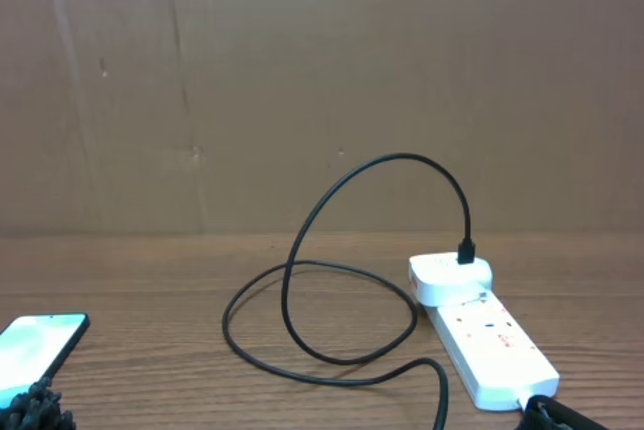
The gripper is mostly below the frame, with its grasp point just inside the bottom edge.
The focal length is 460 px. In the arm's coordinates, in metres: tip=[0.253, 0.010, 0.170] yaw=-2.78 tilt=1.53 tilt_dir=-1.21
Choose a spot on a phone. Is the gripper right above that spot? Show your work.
Phone: pixel (27, 352)
Going straight down, the gripper lands: below the picture
Offset right in the picture ≈ -0.251 m
Offset up in the picture ≈ 0.246 m
Picture right, in the arm's axes = (cos(yaw), sin(yaw)) = (cos(-2.78), sin(-2.78)) = (-0.935, -0.354)
Picture up, in the arm's axes = (-sin(yaw), cos(yaw)) = (0.354, -0.935)
Move = offset right × picture right + offset up × picture up = -0.251 × (-0.935, -0.354) + 0.246 × (0.354, -0.935) = (0.322, -0.141) m
Target = tip + move = (0.253, 0.010) + (0.322, -0.141) = (0.575, -0.131) m
Distance to move = √(0.322² + (-0.141)²) = 0.352 m
Lined up (within 0.02 m)? 0.352 ≥ 0.02, so no
